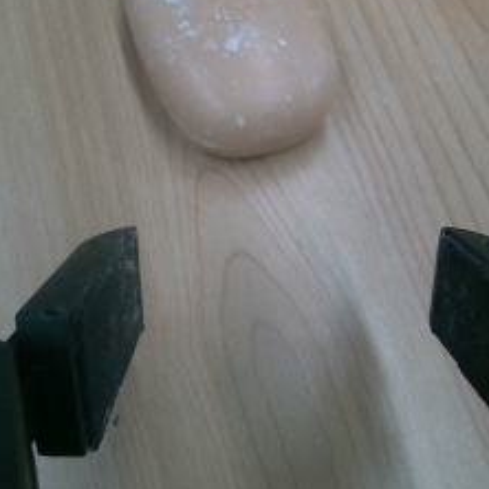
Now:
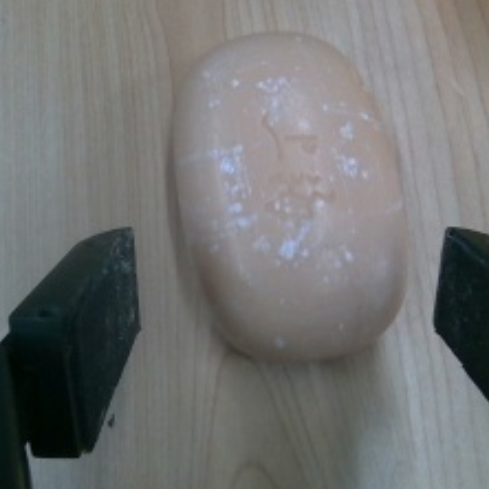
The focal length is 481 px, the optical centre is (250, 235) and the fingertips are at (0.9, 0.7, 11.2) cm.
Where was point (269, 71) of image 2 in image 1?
out of view
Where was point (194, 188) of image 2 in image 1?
[147, 22]
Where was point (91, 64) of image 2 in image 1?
out of view
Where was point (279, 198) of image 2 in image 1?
[218, 11]
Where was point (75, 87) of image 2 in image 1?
out of view
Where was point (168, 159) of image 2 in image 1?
[121, 21]
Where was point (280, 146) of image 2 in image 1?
out of view
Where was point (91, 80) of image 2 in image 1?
out of view
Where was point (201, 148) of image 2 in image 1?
out of view
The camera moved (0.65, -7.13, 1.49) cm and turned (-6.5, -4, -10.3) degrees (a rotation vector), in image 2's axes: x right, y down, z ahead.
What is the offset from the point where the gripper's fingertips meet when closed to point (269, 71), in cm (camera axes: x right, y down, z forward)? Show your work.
Same point in image 1: out of view, so can't triangulate
Depth ≈ 12.4 cm
Right of the camera = (x − centre x) × depth ÷ focal length = (269 − 250) × 12.4 ÷ 481 = 0.5 cm
Down from the camera = (y − centre y) × depth ÷ focal length = (71 − 235) × 12.4 ÷ 481 = -4.2 cm
From the fingertips = (right, down, depth) − fingertips = (0.5, -4.2, 12.4) − (0.9, 0.7, 11.2) = (-0.4, -4.9, 1.2) cm
Between the fingers? no
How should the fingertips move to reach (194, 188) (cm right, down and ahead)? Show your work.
Same point in image 1: (147, 22)
Lens distortion: small
Corrected for the turn = (147, 22) rotated by (6.5, 4, 10.3) degrees = (223, -57)
Disparity in y = -57 − 188 = -245 px
Pixels from centre = -57 − 235 = -292 px
Depth = (focal length × move down − pixels from centre × move ahead) ÷ disparity = (481 × (-7.13) − (-292) × 1.49) ÷ (-245) = (-3429.53 − (-435.08)) ÷ (-245) = -2994.45 ÷ (-245) = 12.2 cm
Right of the camera = (x − centre x) × depth ÷ focal length = (194 − 250) × 12.2 ÷ 481 = -1.4 cm
Down from the camera = (y − centre y) × depth ÷ focal length = (188 − 235) × 12.2 ÷ 481 = -1.2 cm
From the fingertips = (right, down, depth) − fingertips = (-1.4, -1.2, 12.2) − (0.9, 0.7, 11.2) = (-2.3, -1.9, 1.0) cm
Between the fingers? maybe
